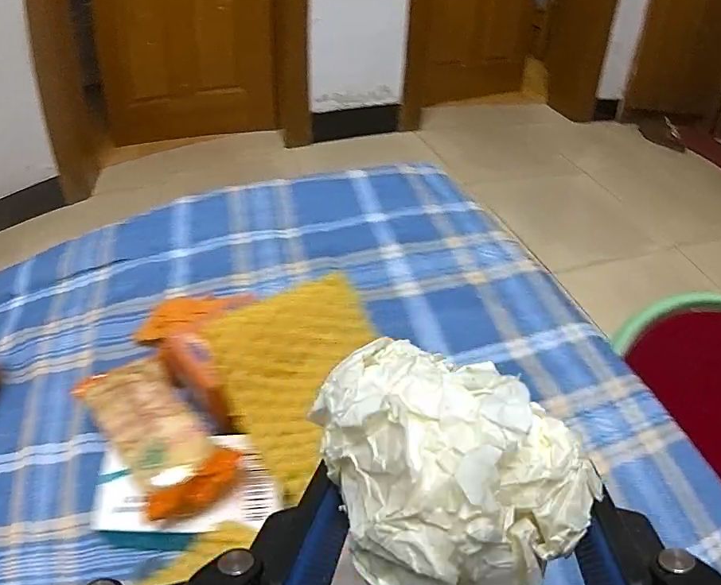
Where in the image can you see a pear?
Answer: This photo doesn't show any pear.
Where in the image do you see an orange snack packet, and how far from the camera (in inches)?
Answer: x=159, y=433, 7.3 in
